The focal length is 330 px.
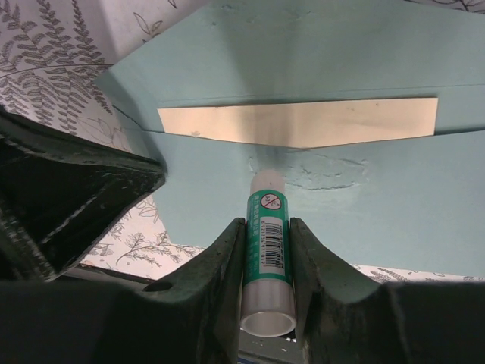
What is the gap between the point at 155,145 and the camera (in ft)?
0.664

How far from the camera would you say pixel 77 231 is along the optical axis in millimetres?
171

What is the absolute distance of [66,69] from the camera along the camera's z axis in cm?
19.3

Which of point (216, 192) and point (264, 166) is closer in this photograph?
point (264, 166)

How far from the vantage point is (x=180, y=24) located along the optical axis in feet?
0.502

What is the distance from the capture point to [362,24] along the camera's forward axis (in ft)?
0.414

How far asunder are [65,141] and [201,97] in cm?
6.7

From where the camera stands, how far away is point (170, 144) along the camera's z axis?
19.7 centimetres

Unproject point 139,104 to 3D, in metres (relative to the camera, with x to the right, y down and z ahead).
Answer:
(-0.057, -0.043, 0.188)

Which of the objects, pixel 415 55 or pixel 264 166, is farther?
pixel 264 166

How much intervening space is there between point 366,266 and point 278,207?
9.4 cm

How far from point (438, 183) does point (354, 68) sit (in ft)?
0.231

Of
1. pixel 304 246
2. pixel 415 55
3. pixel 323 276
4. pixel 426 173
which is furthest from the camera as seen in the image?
pixel 426 173

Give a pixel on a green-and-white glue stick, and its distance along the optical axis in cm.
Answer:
[268, 228], 13.4 cm

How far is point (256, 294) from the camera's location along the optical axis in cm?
11.2

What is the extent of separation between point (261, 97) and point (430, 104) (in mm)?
76

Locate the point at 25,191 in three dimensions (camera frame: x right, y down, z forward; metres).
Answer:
(-0.090, 0.004, 0.143)

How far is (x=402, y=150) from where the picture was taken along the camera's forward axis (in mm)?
149

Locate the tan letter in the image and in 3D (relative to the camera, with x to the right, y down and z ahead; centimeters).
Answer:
(294, 121), at (2.6, -3.0, 16.1)
